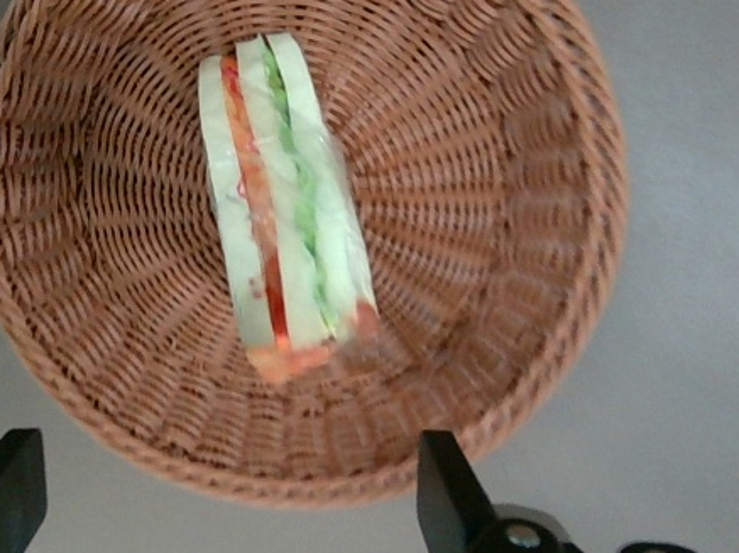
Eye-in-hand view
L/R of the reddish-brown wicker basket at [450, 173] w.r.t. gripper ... right
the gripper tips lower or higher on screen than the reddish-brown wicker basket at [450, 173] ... lower
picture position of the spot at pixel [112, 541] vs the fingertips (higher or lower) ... lower
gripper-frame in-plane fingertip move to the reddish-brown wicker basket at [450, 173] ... 9.3 cm right, then 5.4 cm up
